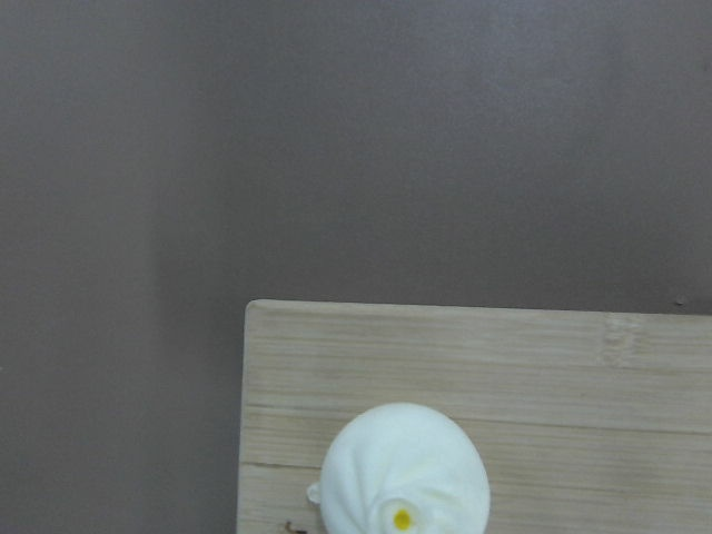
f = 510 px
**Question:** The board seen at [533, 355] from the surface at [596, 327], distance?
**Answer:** around 2.6 centimeters

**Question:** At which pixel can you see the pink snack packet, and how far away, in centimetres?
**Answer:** not in this picture

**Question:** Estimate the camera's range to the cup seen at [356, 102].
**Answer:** cup not visible

